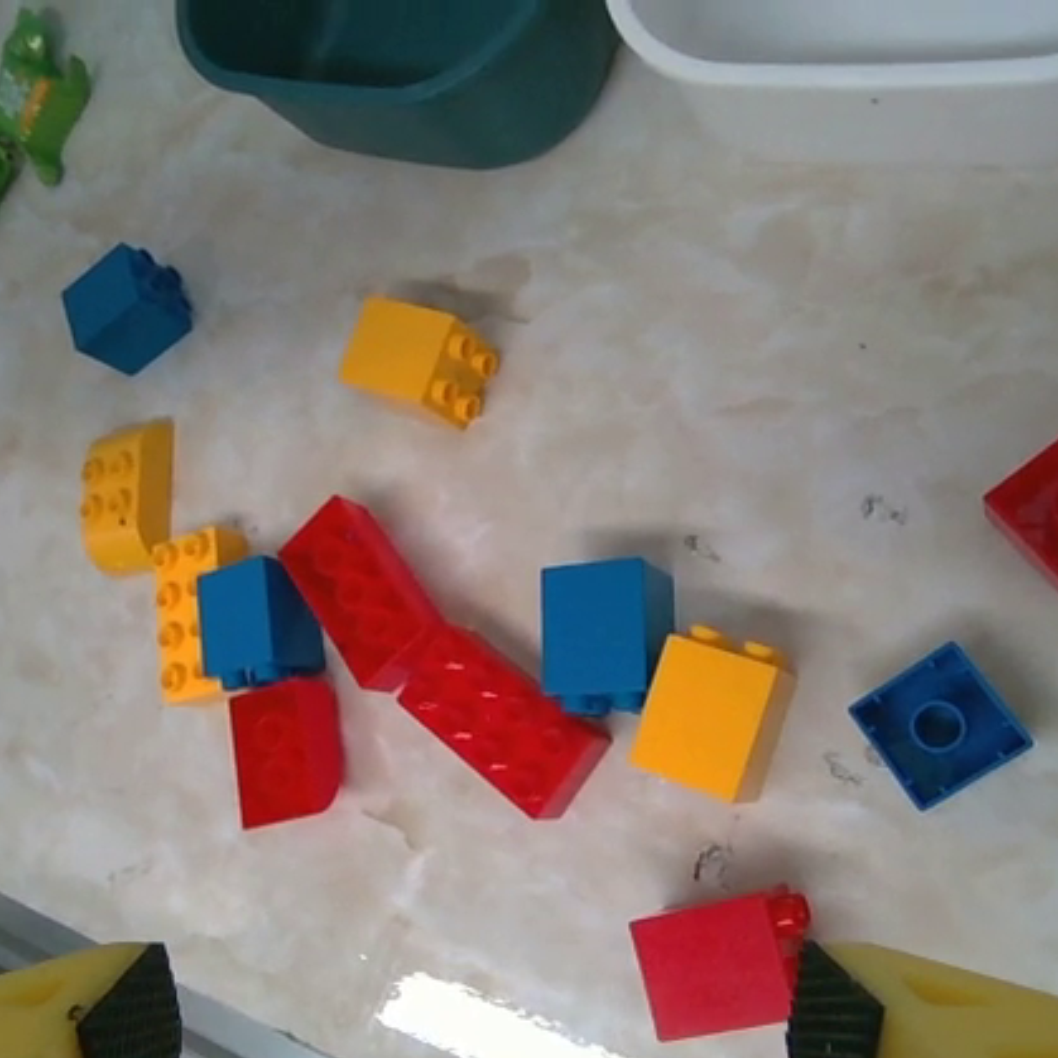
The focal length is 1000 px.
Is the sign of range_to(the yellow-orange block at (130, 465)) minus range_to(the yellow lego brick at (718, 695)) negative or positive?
Positive
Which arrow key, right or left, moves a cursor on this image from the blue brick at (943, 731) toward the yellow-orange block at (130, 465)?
Left
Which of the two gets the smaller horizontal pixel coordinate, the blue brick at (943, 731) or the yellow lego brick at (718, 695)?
The yellow lego brick
